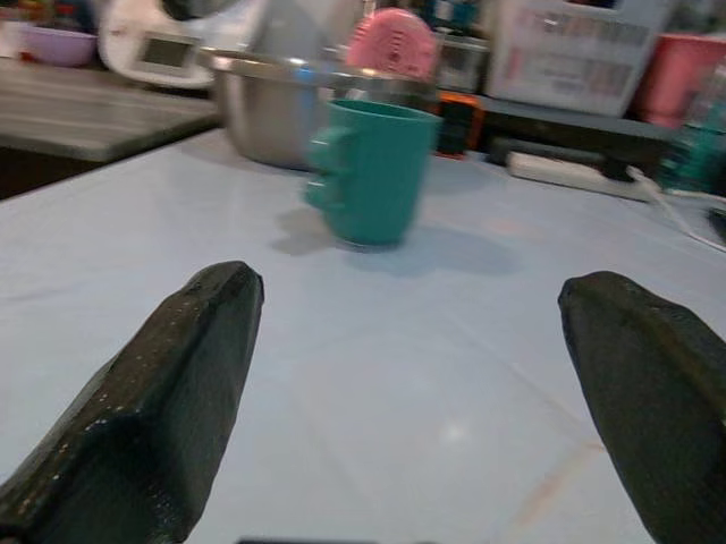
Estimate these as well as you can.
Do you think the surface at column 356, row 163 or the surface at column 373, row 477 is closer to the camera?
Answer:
The surface at column 373, row 477
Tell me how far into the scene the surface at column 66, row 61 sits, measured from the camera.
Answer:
95.9 cm
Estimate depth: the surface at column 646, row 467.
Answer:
7.3 cm
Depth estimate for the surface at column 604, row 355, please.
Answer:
8.6 cm
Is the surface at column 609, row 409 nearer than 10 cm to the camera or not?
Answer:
Yep
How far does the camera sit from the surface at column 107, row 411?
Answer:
5.6 cm
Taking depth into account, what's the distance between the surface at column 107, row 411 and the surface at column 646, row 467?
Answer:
7.9 cm
